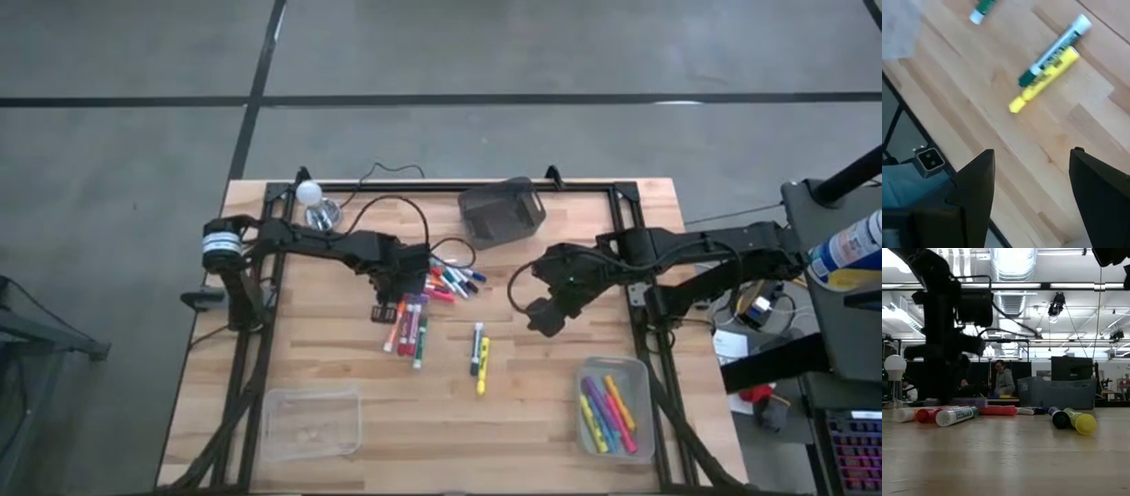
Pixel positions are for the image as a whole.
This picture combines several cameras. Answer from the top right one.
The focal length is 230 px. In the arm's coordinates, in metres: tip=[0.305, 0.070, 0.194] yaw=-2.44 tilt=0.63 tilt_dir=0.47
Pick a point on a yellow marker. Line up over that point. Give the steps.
Yellow marker: pixel (1044, 82)
Where the gripper would land: (1120, 108)
Gap right in the picture ≈ -0.094 m
Gap up in the picture ≈ 0.030 m
Picture right, in the arm's axes = (cos(yaw), sin(yaw)) = (cos(-2.44), sin(-2.44)) = (-0.764, -0.645)
Picture up, in the arm's axes = (-sin(yaw), cos(yaw)) = (0.645, -0.764)
Move = gap right × picture right + gap up × picture up = -0.094 × (-0.764, -0.645) + 0.030 × (0.645, -0.764) = (0.091, 0.038) m
New position = tip + move = (0.305, 0.070) + (0.091, 0.038) = (0.396, 0.108) m
Length of the move = √(0.091² + 0.038²) = 0.099 m
Lined up before the move (within 0.02 m)? 0.099 ≥ 0.02, so no
